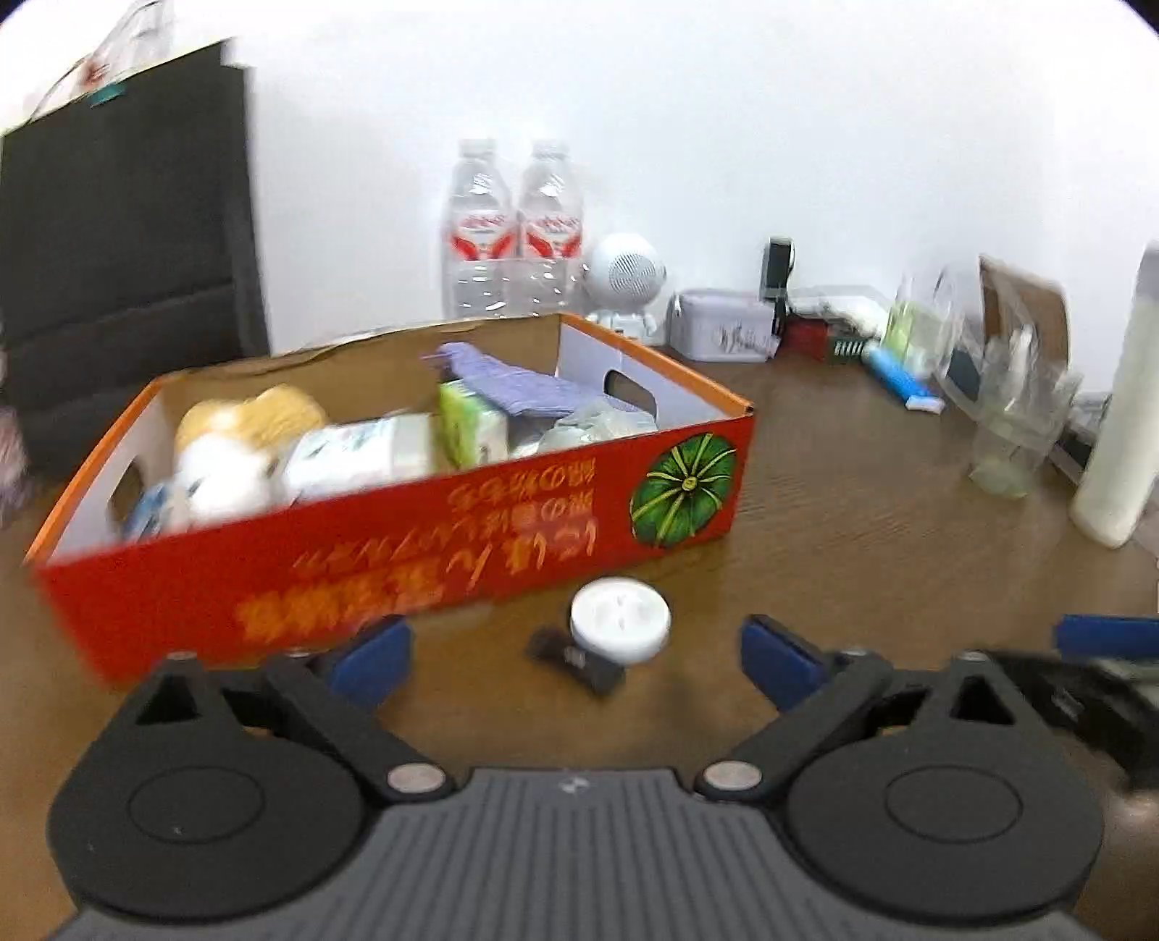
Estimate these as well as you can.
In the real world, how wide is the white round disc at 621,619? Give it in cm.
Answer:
4.2 cm
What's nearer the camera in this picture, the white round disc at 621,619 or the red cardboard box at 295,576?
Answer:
the red cardboard box
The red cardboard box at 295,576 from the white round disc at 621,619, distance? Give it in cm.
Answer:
12.8 cm
